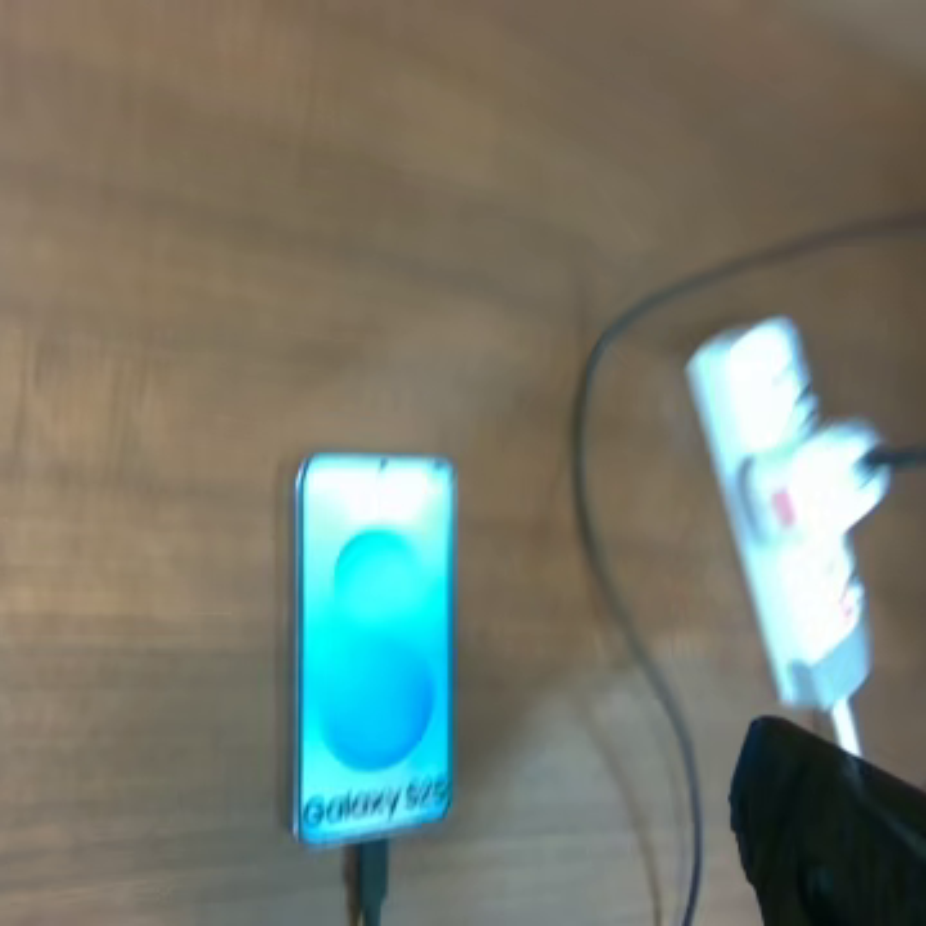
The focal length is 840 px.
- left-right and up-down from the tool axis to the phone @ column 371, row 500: right by 0.012 meters; down by 0.086 meters
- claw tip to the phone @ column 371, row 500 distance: 0.238 meters
